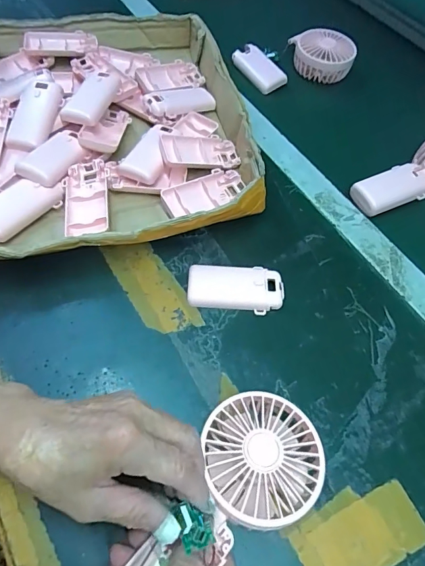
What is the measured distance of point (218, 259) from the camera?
1.385ft

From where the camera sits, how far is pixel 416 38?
28.89 inches

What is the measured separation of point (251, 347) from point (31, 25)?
0.533m

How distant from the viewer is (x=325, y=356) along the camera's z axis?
1.262 ft

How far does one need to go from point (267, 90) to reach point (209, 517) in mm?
544

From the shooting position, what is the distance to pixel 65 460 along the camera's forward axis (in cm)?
23.6

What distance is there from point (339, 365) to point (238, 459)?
0.143 meters

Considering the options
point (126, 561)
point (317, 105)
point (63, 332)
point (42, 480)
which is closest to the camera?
point (42, 480)

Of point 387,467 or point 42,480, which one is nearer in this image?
point 42,480

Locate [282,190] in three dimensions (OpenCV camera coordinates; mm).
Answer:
(85, -113, 481)

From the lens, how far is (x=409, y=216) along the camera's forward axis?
0.555 metres

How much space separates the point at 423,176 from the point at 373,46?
1.562 feet

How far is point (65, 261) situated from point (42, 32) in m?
0.367

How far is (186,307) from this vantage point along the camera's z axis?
1.290 feet

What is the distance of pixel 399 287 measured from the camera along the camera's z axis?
42.6 cm

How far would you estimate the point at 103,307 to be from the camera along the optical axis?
15.29 inches

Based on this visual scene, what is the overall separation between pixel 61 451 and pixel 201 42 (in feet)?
1.780

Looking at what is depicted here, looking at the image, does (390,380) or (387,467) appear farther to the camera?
(390,380)

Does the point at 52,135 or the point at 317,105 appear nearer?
the point at 52,135

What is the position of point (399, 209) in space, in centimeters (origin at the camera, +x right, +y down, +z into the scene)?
(25.8, -10.3, 55.4)

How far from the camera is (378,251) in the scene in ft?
1.454

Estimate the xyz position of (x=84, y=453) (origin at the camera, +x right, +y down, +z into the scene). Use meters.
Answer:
(-0.072, 0.095, 0.235)

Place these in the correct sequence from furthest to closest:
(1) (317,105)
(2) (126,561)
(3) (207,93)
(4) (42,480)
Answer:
(1) (317,105) > (3) (207,93) > (2) (126,561) > (4) (42,480)
